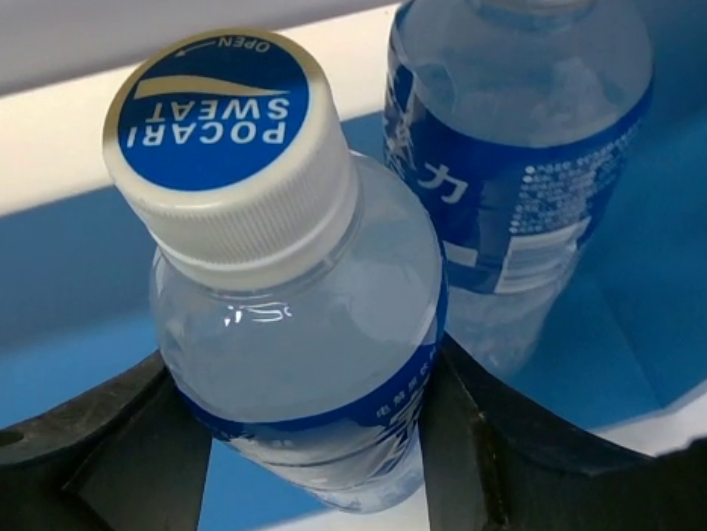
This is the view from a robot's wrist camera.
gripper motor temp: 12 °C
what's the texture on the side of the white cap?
fine vertical ridges
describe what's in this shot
A black gripper is around a white-capped Pocari Sweat bottle, with a second blue-labelled bottle behind it on a blue surface with pale edges.
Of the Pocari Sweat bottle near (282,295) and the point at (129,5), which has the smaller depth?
The Pocari Sweat bottle near (282,295).
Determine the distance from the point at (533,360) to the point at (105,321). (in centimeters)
20.5 cm.
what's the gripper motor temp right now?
The gripper motor is at 12 °C.
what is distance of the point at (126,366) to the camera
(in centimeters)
28.0 cm.
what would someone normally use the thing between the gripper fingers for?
It's for holding a drink and drinking from it.
